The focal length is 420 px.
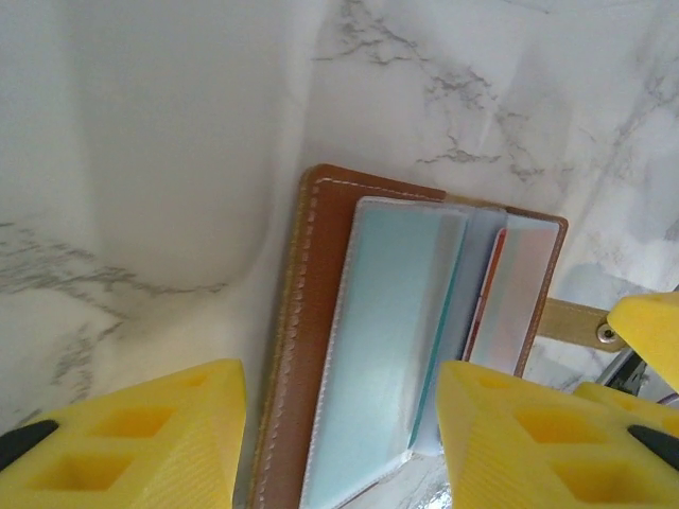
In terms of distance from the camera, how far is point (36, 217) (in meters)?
0.07

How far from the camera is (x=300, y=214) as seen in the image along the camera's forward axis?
96 millimetres

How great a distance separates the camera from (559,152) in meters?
0.18

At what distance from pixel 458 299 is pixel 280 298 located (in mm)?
63

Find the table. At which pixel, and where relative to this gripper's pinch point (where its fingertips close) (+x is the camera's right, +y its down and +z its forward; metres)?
[159, 127], offset (-0.033, -0.052, -0.020)

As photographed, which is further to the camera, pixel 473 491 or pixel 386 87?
pixel 386 87

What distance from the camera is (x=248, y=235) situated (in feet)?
0.31

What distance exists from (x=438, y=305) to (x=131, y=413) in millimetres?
90

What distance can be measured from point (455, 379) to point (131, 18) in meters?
0.09

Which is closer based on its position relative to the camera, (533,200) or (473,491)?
(473,491)

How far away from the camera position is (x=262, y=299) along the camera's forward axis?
0.10 m

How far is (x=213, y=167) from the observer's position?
0.08m

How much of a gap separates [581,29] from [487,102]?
0.07 metres

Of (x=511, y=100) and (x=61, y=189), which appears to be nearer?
(x=61, y=189)

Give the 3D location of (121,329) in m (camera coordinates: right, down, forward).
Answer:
(-0.042, 0.015, 0.081)

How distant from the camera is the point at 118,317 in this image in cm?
8.0

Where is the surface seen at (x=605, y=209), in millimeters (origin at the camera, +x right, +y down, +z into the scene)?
(161, -26, 247)

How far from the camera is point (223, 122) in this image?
0.08m
